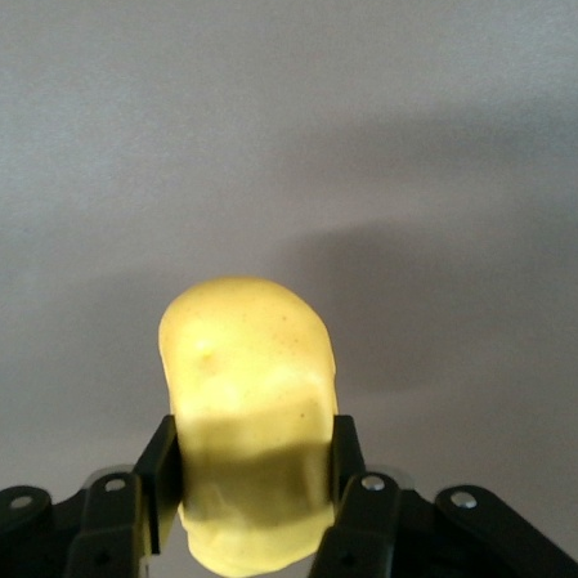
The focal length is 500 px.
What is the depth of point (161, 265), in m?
0.256
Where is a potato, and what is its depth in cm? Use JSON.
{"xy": [247, 355], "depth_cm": 13.9}
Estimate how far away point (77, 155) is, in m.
0.243
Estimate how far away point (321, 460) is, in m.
0.139
